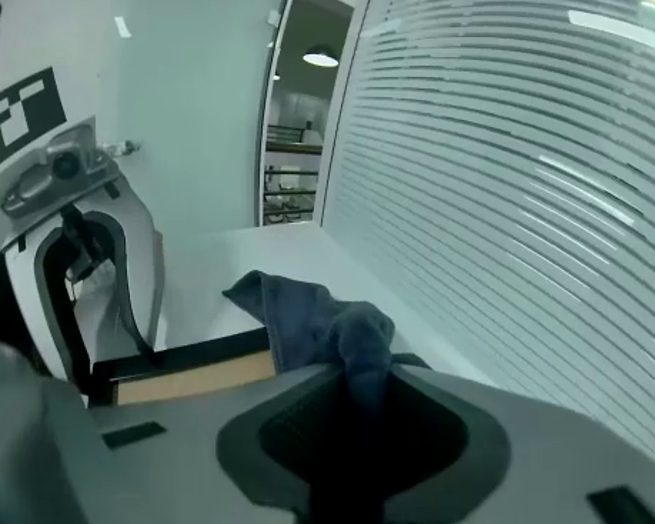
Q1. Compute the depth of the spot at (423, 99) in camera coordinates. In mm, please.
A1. 312mm.

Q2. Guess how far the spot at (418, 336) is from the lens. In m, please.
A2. 0.171m.

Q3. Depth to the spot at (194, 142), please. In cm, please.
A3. 104.5cm.

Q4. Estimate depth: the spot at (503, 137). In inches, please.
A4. 8.5in.

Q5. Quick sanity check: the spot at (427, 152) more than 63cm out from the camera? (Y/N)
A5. N.

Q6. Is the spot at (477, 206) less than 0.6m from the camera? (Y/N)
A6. Y.

